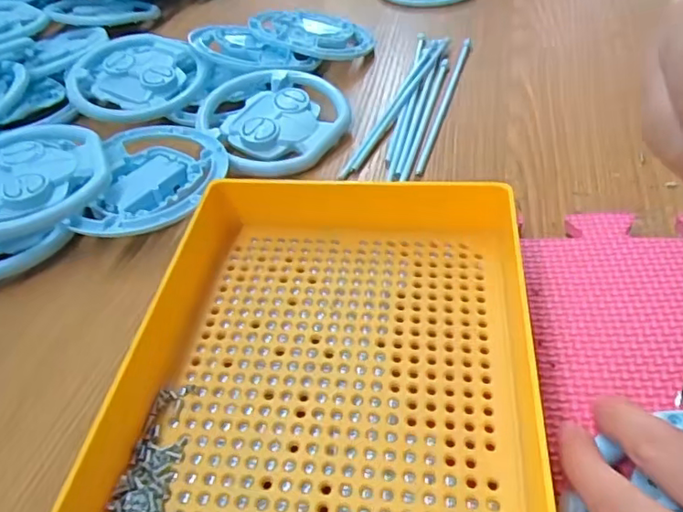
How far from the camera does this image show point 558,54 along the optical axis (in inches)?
18.53

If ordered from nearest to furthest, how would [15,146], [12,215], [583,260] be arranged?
1. [583,260]
2. [12,215]
3. [15,146]

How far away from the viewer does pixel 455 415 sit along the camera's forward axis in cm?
21.4

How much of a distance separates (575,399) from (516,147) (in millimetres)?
195

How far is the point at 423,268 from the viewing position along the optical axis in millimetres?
272

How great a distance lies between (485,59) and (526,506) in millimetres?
379

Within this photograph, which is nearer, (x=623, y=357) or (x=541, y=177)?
(x=623, y=357)

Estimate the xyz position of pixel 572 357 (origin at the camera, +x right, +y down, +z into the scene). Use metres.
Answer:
(0.098, 0.043, 0.242)

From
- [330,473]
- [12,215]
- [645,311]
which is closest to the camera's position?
[330,473]

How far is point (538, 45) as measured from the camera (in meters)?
0.483

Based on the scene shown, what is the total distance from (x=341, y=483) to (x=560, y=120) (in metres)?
0.302

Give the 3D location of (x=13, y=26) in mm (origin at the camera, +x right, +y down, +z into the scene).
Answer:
(-288, -201, 502)

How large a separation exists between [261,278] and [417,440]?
0.110 m

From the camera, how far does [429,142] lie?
386mm

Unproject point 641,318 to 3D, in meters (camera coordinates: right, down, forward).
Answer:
(0.132, 0.028, 0.253)

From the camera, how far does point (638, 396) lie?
227 millimetres

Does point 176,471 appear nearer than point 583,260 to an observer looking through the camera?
Yes

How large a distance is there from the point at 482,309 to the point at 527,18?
386 mm

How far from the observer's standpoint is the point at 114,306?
30.0 centimetres

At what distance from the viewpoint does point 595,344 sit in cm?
24.6

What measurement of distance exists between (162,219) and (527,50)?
33.9cm

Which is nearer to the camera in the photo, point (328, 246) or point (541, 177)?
point (328, 246)

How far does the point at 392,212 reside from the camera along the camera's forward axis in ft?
0.926
